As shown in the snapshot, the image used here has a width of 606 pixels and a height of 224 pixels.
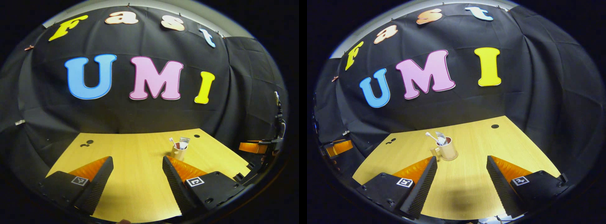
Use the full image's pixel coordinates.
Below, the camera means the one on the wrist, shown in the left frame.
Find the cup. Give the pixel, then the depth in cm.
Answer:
(179, 152), 42.8 cm

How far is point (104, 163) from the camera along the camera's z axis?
0.10 m

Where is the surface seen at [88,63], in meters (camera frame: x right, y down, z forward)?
(-0.354, -0.340, 0.448)

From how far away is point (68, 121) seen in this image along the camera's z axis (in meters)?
0.57

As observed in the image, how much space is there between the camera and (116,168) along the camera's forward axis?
39.6 centimetres

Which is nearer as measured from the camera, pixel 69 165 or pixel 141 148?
pixel 69 165

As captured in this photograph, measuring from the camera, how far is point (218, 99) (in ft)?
2.54

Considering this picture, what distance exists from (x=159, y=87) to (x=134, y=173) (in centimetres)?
57.1

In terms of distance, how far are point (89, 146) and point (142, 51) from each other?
77.0 cm

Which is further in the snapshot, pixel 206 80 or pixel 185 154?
pixel 206 80

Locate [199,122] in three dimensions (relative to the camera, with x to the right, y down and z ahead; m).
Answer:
(0.476, 0.106, 0.844)

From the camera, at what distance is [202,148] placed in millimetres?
568

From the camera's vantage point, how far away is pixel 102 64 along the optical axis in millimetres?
476

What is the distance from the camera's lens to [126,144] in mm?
610

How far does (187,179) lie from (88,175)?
100 millimetres

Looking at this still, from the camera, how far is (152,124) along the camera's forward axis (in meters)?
0.75

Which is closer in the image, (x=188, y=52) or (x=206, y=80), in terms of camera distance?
(x=188, y=52)

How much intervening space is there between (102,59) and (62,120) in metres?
0.58
